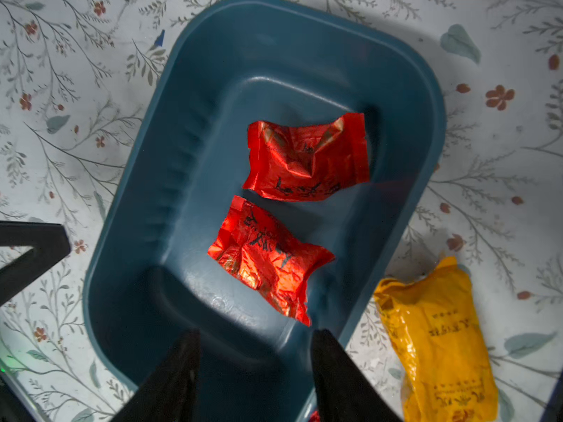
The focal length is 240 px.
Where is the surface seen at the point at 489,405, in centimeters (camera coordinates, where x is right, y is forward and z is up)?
(12.6, 16.0, -11.0)

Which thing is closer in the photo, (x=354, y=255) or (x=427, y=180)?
(x=427, y=180)

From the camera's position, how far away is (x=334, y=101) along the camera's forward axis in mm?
195

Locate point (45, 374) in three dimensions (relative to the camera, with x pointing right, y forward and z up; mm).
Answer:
(-257, 234, -166)

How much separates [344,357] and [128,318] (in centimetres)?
16.7

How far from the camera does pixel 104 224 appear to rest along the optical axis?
0.479 feet

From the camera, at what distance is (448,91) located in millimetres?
191

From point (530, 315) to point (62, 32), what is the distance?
48.1 centimetres

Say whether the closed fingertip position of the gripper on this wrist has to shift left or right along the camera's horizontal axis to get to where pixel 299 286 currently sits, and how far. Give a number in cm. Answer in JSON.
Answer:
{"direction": "right", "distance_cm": 2.1}

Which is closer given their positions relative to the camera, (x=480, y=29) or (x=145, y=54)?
(x=480, y=29)

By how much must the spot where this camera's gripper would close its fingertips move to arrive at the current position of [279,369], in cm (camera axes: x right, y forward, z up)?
(0.6, 10.4, -7.3)

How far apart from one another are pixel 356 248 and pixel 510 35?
0.182 metres

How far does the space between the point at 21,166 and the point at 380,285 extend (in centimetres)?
37.4

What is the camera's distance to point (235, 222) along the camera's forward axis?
18.5 centimetres

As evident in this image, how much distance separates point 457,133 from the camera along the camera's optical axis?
7.51 inches

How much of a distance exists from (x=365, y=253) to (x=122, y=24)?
0.298m

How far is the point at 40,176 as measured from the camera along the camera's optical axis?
232mm

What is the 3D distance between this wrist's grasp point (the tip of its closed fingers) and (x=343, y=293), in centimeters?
8.4

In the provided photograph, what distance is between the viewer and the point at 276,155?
0.163 meters

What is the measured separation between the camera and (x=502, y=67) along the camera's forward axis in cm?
18.8

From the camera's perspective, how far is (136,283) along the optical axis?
0.604 ft

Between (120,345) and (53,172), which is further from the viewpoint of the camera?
(53,172)

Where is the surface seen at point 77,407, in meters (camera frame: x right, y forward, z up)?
(-0.213, 0.229, -0.192)

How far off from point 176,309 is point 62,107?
23.4 centimetres

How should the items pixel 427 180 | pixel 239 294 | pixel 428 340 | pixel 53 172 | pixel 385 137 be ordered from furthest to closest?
pixel 53 172
pixel 239 294
pixel 385 137
pixel 428 340
pixel 427 180

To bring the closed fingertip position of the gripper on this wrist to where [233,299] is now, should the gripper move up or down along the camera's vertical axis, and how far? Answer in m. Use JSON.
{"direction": "down", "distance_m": 0.024}

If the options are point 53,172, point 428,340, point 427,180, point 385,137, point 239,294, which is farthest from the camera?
point 53,172
